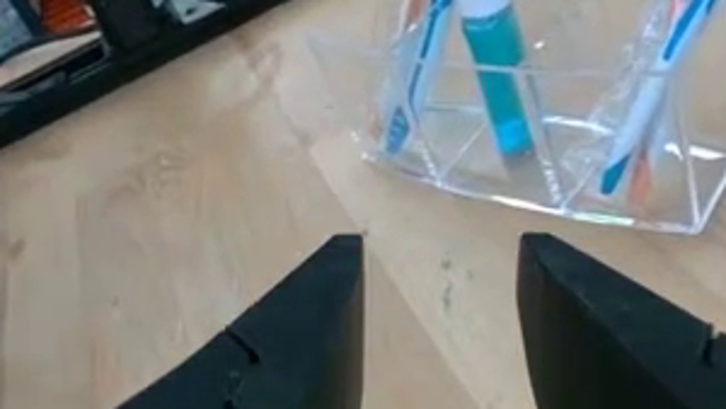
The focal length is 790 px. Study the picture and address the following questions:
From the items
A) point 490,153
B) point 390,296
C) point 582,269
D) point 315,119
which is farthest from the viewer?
point 315,119

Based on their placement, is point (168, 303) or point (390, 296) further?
point (168, 303)

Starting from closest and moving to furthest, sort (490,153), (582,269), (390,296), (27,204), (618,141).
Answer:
(582,269), (618,141), (390,296), (490,153), (27,204)

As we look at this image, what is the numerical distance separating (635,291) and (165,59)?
0.573 meters

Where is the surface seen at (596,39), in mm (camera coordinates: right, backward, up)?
(131, -432, 93)

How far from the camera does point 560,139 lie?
374mm

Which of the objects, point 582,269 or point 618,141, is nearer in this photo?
point 582,269

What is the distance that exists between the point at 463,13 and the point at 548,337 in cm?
26.1

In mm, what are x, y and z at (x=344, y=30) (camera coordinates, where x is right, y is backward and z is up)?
(-13, -548, 124)

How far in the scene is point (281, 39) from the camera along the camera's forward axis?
57.3cm

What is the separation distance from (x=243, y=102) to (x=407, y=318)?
24.3 centimetres

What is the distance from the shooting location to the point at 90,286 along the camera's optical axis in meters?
0.424

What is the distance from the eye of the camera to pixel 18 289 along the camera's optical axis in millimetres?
447

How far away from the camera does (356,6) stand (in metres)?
0.573

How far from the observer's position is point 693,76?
37.9 centimetres

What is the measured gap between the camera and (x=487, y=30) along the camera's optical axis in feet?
1.093

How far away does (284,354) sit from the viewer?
0.071 metres

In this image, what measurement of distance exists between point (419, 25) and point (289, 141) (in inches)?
5.33

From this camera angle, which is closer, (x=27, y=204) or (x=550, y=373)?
(x=550, y=373)

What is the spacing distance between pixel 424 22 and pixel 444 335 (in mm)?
143

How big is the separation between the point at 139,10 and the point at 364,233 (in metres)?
0.316

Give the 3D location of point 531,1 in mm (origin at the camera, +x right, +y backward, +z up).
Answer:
(107, -488, 130)

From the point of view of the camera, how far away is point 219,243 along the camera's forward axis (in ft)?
1.358
